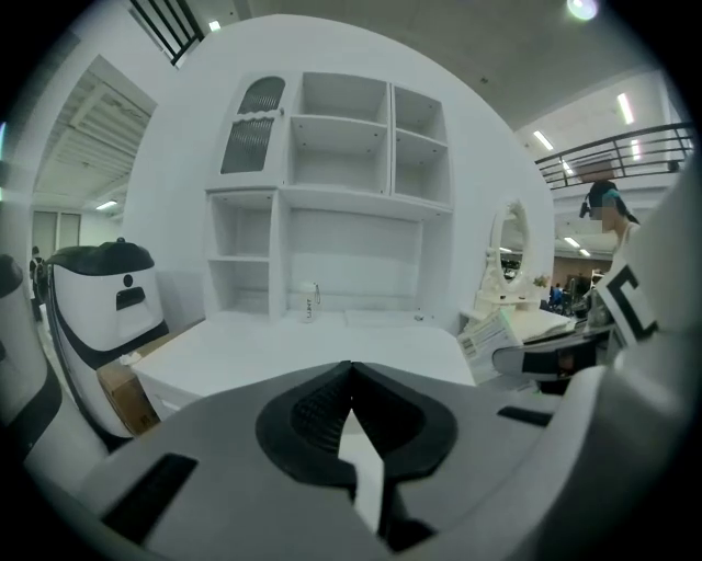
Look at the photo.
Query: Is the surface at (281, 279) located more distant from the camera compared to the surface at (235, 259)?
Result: Yes.
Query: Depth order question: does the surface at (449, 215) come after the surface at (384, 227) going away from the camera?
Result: No.
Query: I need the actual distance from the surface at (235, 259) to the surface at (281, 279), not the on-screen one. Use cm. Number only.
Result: 20.2
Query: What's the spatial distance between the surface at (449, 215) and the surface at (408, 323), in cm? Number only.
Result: 51.6
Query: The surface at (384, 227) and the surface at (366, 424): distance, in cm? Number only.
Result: 85.7
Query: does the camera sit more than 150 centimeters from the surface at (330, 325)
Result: No.
